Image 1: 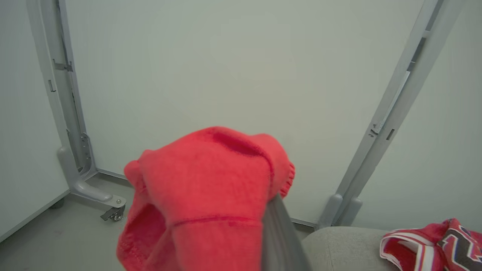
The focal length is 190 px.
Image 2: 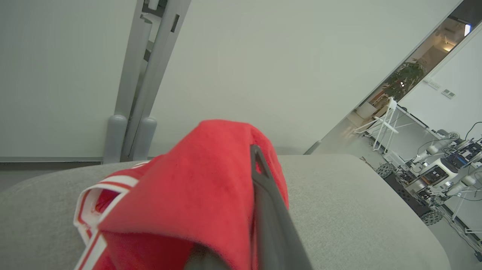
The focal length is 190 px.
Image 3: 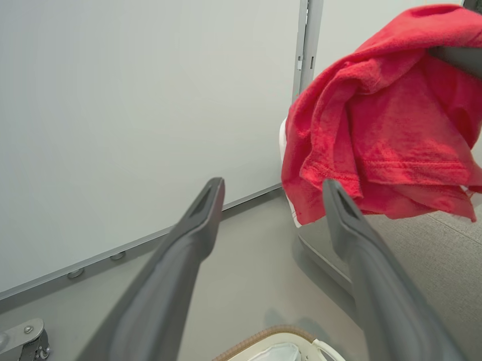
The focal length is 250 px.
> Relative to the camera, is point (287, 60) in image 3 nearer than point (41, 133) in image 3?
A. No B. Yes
A
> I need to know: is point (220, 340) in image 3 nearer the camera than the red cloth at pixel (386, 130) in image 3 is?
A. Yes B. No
B
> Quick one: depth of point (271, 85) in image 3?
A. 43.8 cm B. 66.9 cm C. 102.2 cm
B
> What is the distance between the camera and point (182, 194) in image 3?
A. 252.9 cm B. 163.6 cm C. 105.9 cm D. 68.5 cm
D
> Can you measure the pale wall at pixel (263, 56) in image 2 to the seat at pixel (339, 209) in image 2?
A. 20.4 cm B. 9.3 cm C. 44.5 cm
C
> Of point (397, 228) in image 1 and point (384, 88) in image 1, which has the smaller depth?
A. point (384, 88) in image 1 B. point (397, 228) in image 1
A
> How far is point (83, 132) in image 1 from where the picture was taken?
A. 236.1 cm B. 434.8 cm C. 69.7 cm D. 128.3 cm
C
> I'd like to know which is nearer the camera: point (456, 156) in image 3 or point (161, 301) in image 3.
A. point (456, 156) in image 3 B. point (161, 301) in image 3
B
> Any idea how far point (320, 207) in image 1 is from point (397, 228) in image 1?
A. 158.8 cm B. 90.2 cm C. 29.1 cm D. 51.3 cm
C
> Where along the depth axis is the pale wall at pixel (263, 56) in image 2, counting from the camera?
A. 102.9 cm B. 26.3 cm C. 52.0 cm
C
